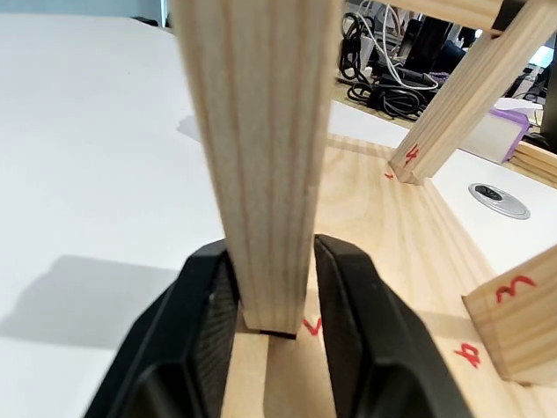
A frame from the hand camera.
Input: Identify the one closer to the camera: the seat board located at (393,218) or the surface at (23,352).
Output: The surface at (23,352) is closest.
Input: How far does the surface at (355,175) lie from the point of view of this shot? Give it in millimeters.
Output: The depth is 223 mm.
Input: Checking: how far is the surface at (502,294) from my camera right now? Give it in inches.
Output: Somewhere near 4 in.
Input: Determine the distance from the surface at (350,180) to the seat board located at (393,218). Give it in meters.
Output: Approximately 0.05 m.
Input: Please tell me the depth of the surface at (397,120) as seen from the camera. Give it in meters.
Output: It's 0.46 m away.
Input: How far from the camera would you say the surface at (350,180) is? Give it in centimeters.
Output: It's 21 cm away.
